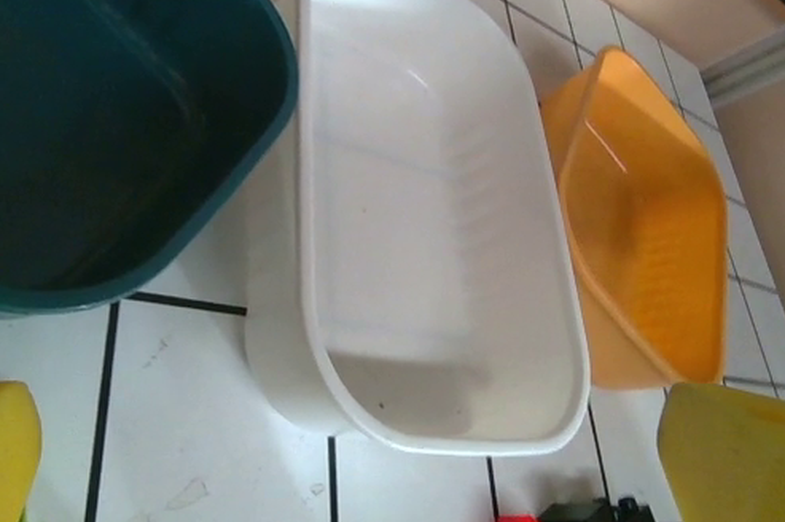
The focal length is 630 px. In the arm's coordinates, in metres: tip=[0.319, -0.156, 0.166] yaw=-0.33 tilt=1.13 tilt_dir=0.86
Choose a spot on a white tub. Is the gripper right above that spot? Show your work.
White tub: at (413, 322)
Going straight down, the gripper lands at: (42, 484)
Gap right in the image ≈ 0.162 m
Gap up in the image ≈ 0.084 m
Image right, in the arm's axes = (cos(yaw), sin(yaw)) = (cos(-0.33), sin(-0.33)) = (0.946, -0.324)
Image up, in the arm's axes = (-sin(yaw), cos(yaw)) = (0.324, 0.946)
Move = gap right × image right + gap up × image up = 0.162 × (0.946, -0.324) + 0.084 × (0.324, 0.946) = (0.180, 0.027) m
Target = tip + move = (0.319, -0.156) + (0.180, 0.027) = (0.499, -0.129) m
Distance to move = √(0.180² + 0.027²) = 0.182 m
Lined up (within 0.02 m)? 0.182 ≥ 0.02, so no
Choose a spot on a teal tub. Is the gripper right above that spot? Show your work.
Teal tub: at (62, 75)
Going straight down, the gripper lands at: (42, 484)
Gap right in the image ≈ -0.028 m, after correcting for the viewing angle (in raw pixels, the point is right of the landing spot)
Gap up in the image ≈ 0.150 m
Image right, in the arm's axes = (cos(yaw), sin(yaw)) = (cos(-0.33), sin(-0.33)) = (0.946, -0.324)
Image up, in the arm's axes = (-sin(yaw), cos(yaw)) = (0.324, 0.946)
Move = gap right × image right + gap up × image up = -0.028 × (0.946, -0.324) + 0.150 × (0.324, 0.946) = (0.022, 0.151) m
Target = tip + move = (0.319, -0.156) + (0.022, 0.151) = (0.341, -0.005) m
Distance to move = √(0.022² + 0.151²) = 0.153 m
Lined up (within 0.02 m)? 0.153 ≥ 0.02, so no
